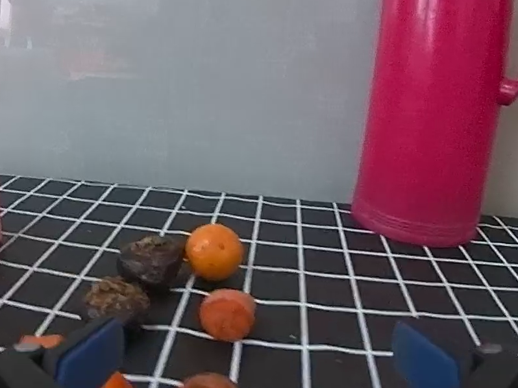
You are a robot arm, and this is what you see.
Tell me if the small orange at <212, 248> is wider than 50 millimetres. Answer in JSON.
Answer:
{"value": false}
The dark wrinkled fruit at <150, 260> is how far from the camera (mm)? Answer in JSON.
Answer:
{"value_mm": 306}
